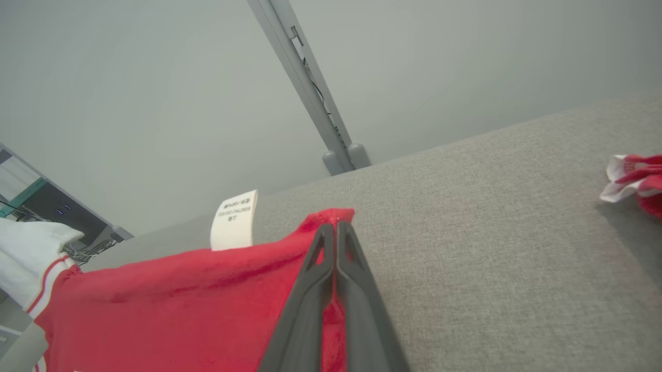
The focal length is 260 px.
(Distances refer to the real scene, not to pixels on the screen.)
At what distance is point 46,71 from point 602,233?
41.20 inches

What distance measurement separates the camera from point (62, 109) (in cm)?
67.2

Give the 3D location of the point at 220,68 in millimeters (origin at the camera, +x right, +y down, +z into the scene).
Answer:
(-237, -297, 546)

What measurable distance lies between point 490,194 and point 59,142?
3.706ft

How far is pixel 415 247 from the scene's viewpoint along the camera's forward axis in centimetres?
19.1

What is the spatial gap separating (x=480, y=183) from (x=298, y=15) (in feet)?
1.467

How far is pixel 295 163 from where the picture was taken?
690 millimetres

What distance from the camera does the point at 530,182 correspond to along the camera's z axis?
19.1 cm

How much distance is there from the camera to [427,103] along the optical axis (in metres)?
0.523

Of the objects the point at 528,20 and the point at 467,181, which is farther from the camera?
the point at 528,20

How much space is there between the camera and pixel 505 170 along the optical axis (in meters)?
0.212

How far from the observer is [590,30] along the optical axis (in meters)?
0.393

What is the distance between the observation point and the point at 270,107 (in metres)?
0.591

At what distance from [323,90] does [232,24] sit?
21.2 cm

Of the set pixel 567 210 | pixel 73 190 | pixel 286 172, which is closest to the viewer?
pixel 567 210

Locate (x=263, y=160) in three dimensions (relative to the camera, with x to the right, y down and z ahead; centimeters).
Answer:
(-18.2, -12.4, 69.9)

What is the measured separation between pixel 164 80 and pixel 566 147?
73.1 cm

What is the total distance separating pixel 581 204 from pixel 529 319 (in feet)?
0.299

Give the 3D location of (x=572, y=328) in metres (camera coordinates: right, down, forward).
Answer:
(0.120, 0.061, 0.119)

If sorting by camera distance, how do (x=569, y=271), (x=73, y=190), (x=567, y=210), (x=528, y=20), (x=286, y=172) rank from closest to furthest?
(x=569, y=271), (x=567, y=210), (x=528, y=20), (x=286, y=172), (x=73, y=190)

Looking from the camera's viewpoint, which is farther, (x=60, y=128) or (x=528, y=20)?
(x=60, y=128)

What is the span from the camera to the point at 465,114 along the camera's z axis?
1.729 feet

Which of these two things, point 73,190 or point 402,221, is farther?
point 73,190
